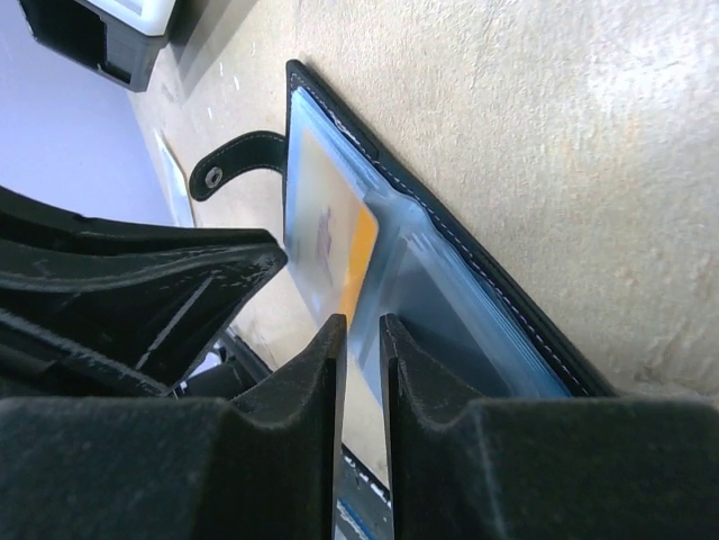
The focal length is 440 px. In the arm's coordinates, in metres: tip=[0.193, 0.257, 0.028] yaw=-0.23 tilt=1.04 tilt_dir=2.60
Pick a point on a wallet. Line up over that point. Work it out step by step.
Wallet: at (430, 275)
Spot straight below the gripper: (376, 317)
Error right in the picture ~ 0.024 m
Error up in the picture ~ 0.032 m
Picture right, in the arm's axes = (cos(yaw), sin(yaw)) = (cos(-0.23), sin(-0.23)) = (0.974, -0.228)
Picture up, in the arm's axes = (-sin(yaw), cos(yaw)) = (0.228, 0.974)
Move = error right * picture right + error up * picture up = 0.024 * (0.974, -0.228) + 0.032 * (0.228, 0.974) = (0.031, 0.026) m
New position = tip + move = (0.193, 0.257) + (0.031, 0.026) = (0.224, 0.283) m
Distance to move = sqrt(0.031**2 + 0.026**2) = 0.040 m
Lined up before moving (within 0.02 m)? 0.040 >= 0.02, so no
